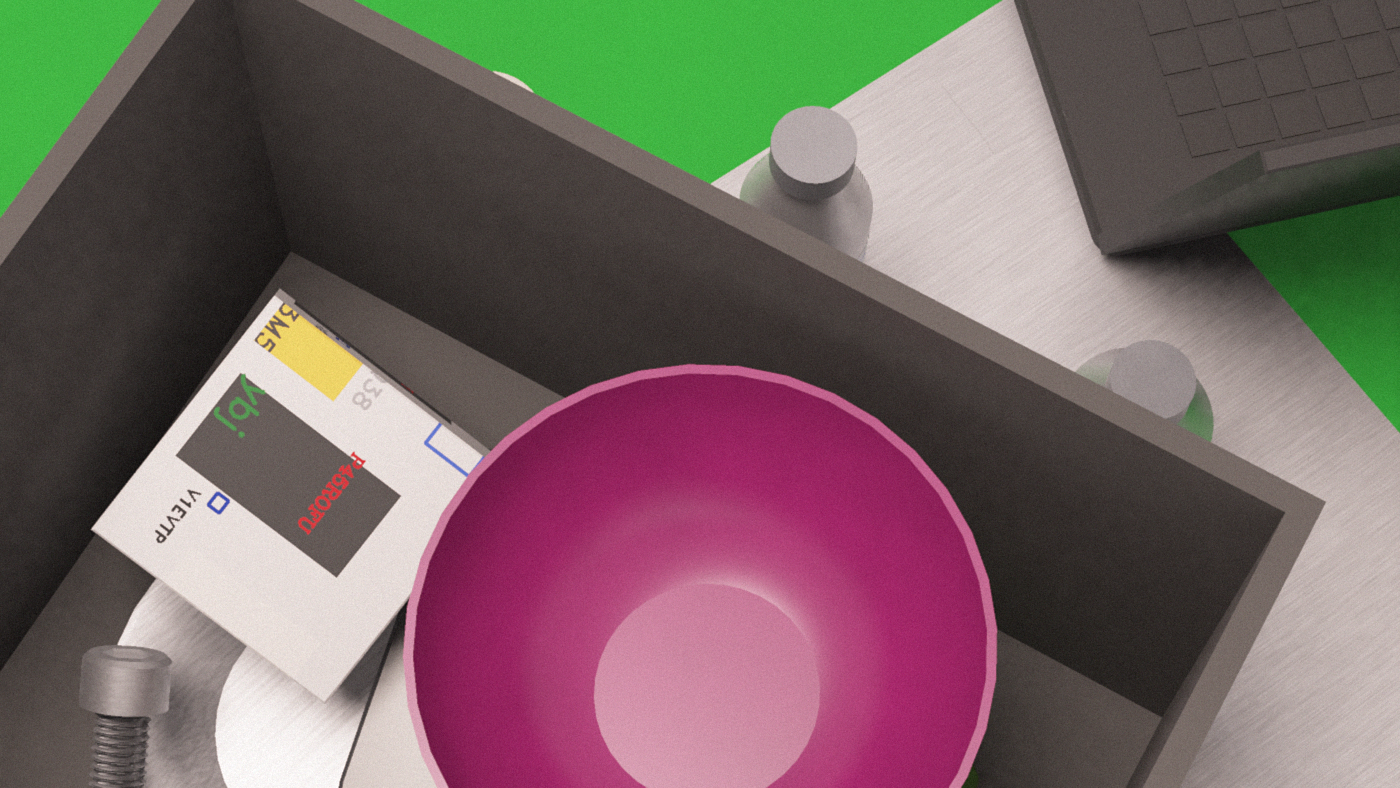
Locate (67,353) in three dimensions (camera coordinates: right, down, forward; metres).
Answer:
(-0.214, -0.014, 0.992)

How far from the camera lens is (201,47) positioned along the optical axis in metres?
0.969

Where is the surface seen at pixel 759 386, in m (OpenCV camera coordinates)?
(0.019, -0.002, 0.934)

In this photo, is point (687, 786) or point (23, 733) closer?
point (687, 786)

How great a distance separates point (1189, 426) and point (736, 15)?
285mm

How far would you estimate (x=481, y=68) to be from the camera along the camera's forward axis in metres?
0.939

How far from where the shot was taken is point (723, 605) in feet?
3.183

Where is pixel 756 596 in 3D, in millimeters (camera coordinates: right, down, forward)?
(19, 67, 971)

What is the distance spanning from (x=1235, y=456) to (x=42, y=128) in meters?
0.525

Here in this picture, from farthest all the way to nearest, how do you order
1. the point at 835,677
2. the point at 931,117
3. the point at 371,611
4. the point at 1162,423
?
1. the point at 931,117
2. the point at 371,611
3. the point at 835,677
4. the point at 1162,423

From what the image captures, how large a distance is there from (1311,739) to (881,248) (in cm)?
25.3

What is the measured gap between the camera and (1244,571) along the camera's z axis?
3.079ft

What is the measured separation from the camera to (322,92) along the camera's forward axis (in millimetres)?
1000

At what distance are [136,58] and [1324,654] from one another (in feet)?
1.611

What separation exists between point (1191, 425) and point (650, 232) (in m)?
0.215

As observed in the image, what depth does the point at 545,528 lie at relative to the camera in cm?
95.7

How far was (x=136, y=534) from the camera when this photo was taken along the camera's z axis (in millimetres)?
1011

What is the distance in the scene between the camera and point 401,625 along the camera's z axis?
1061 millimetres

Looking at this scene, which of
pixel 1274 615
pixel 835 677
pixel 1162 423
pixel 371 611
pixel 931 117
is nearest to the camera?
pixel 1162 423

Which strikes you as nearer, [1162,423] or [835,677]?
[1162,423]

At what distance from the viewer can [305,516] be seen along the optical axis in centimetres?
101.5

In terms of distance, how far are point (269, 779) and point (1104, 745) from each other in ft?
1.005

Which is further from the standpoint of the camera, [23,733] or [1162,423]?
[23,733]
